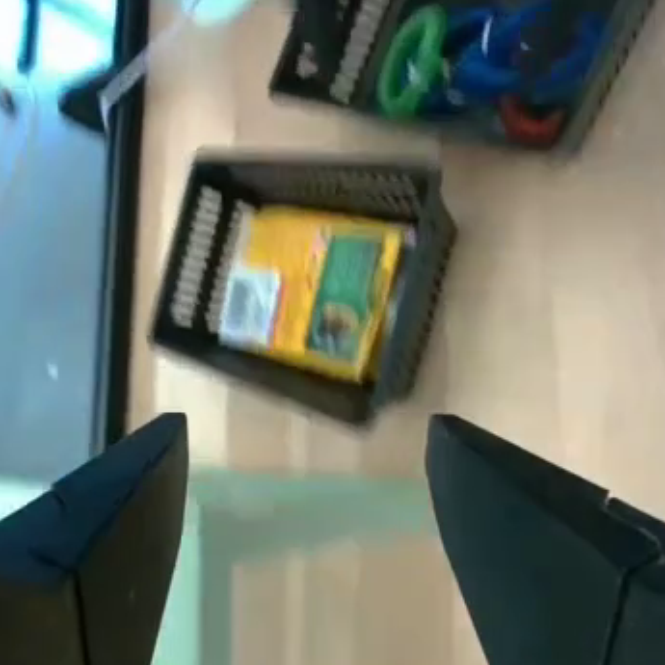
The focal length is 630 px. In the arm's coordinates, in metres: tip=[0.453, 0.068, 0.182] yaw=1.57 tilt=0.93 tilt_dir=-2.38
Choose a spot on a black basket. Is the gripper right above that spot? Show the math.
Black basket: pixel (382, 191)
Going straight down, the gripper lands at: (600, 477)
Offset right in the picture ≈ -0.061 m
Offset up in the picture ≈ 0.127 m
Picture right, in the arm's axes = (cos(yaw), sin(yaw)) = (cos(1.57), sin(1.57)) = (0.001, 1.000)
Picture up, in the arm's axes = (-sin(yaw), cos(yaw)) = (-1.000, 0.001)
Move = offset right · picture right + offset up · picture up = -0.061 · (0.001, 1.000) + 0.127 · (-1.000, 0.001) = (-0.127, -0.061) m
New position = tip + move = (0.453, 0.068) + (-0.127, -0.061) = (0.326, 0.007) m
Distance to move = √((-0.127)² + (-0.061)²) = 0.141 m
Lined up (within 0.02 m)? 0.141 ≥ 0.02, so no
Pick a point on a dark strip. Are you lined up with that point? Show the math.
Dark strip: pixel (124, 133)
Going straight down, the gripper lands at: (600, 477)
Offset right in the picture ≈ -0.290 m
Offset up in the picture ≈ 0.268 m
Picture right, in the arm's axes = (cos(yaw), sin(yaw)) = (cos(1.57), sin(1.57)) = (0.001, 1.000)
Picture up, in the arm's axes = (-sin(yaw), cos(yaw)) = (-1.000, 0.001)
Move = offset right · picture right + offset up · picture up = -0.290 · (0.001, 1.000) + 0.268 · (-1.000, 0.001) = (-0.268, -0.290) m
New position = tip + move = (0.453, 0.068) + (-0.268, -0.290) = (0.185, -0.222) m
Distance to move = √((-0.268)² + (-0.290)²) = 0.395 m
Lined up (within 0.02 m)? 0.395 ≥ 0.02, so no
